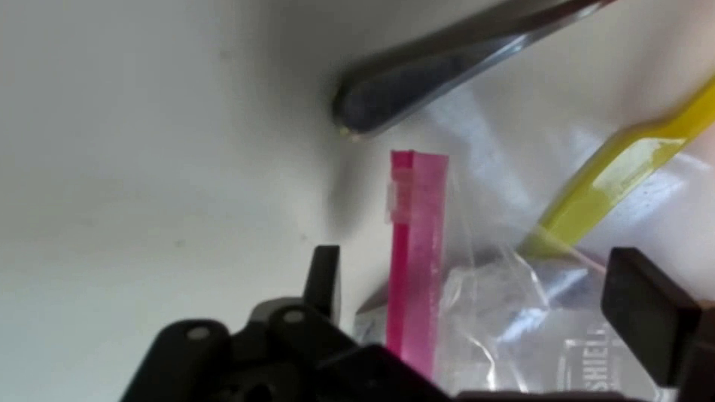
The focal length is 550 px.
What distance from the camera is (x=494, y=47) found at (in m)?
0.155

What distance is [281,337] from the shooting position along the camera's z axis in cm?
11.1

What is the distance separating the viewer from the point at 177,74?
0.423 feet

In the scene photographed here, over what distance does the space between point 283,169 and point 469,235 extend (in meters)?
0.072

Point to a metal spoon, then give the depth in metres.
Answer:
[454,62], 0.153 metres

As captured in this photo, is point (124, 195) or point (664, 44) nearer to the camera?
point (124, 195)

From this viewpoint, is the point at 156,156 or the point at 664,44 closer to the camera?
the point at 156,156

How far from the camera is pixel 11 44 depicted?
11.4cm

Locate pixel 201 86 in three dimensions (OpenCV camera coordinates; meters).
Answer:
(-0.037, -0.027, 0.132)

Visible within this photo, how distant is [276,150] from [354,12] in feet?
0.132

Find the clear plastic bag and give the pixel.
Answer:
(521, 330)

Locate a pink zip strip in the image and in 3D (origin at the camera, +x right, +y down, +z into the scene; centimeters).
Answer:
(417, 254), at (1.6, 1.4, 14.5)

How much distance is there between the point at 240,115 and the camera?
5.46 inches

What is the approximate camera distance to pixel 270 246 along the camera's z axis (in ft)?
0.523

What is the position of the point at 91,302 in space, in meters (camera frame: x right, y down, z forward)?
(-0.070, 0.027, 0.146)

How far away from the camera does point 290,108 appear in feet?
0.469

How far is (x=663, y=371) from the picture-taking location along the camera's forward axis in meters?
0.129

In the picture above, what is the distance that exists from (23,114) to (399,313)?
0.328ft

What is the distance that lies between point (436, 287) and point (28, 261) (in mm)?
102

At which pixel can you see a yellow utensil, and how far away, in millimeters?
(635, 156), 200 millimeters

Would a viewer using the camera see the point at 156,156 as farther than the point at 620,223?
No
